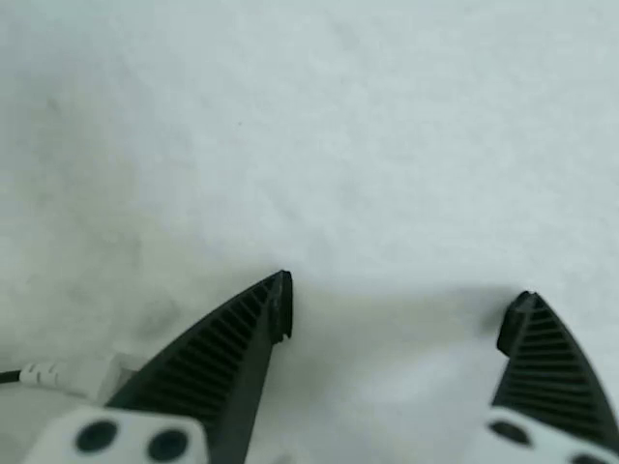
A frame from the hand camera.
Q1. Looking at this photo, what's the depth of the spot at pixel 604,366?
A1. ~124 mm

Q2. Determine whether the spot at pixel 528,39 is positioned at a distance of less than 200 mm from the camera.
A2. Yes

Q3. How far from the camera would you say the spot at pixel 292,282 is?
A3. ~126 mm

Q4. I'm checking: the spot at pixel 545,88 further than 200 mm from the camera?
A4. No

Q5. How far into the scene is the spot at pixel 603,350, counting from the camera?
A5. ~123 mm

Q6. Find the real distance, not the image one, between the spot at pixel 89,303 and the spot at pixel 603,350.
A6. ~151 mm

